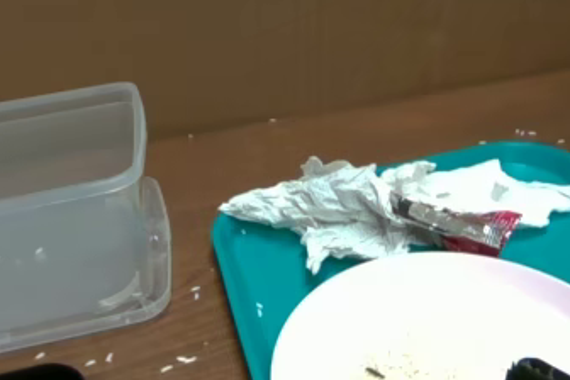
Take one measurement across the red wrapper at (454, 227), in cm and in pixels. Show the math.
True span ~ 6.6 cm
Opposite edges: (404, 220), (510, 235)
Span in pixels = sqrt((510 - 404)**2 + (235 - 220)**2) = 107 px
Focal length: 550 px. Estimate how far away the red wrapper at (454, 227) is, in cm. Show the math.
Depth = focal length * true span / span in pixels = 550 * 6.6 / 107 = 33.9 cm
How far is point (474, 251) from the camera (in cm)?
34.9
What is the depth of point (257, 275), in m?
0.382
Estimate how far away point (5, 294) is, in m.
0.345
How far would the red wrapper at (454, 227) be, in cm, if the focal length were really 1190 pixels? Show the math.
Depth = focal length * true span / span in pixels = 1190 * 6.6 / 107 = 73.4 cm
